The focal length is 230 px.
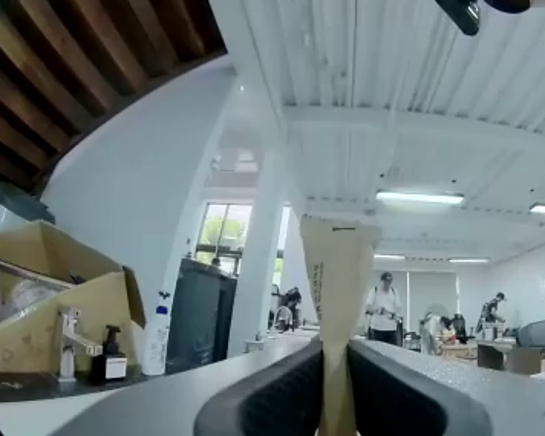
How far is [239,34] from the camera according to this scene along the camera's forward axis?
1.379m

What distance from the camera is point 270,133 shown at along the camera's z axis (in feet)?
7.406

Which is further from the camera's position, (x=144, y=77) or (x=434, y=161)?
(x=434, y=161)

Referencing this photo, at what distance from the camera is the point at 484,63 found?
1129 mm

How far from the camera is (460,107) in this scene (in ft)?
5.209

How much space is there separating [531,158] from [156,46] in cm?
401.2

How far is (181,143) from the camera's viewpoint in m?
1.509

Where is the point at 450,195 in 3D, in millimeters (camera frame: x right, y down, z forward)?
(2260, -320, 2380)

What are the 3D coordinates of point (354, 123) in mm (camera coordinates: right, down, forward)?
(713, -886, 1938)

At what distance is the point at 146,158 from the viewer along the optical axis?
5.083ft

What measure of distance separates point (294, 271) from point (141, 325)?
663.5 centimetres

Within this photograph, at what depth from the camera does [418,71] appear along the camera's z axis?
4.775 ft

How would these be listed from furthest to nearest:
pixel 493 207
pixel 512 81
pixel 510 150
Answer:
pixel 493 207 → pixel 510 150 → pixel 512 81

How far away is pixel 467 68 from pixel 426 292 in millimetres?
5692

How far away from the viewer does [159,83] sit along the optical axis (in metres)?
1.680

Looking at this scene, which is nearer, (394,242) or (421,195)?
(421,195)

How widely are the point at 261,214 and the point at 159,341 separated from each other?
1556 millimetres

